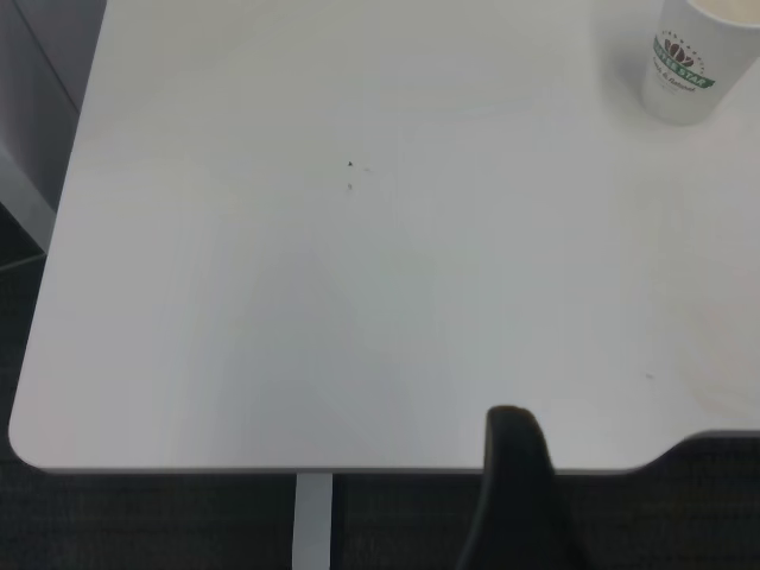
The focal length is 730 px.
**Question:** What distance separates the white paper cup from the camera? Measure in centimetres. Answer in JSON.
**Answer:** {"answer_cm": 52.0}

